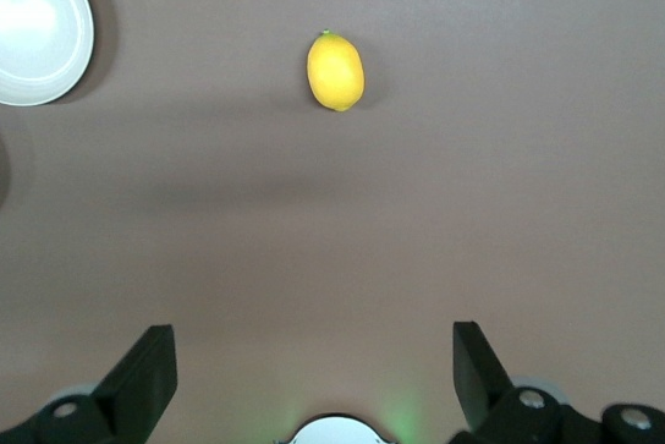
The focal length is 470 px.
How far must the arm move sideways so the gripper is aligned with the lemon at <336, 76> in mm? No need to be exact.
Right: 4 millimetres

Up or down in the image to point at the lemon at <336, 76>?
Up

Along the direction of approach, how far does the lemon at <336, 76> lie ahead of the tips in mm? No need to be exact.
367 millimetres

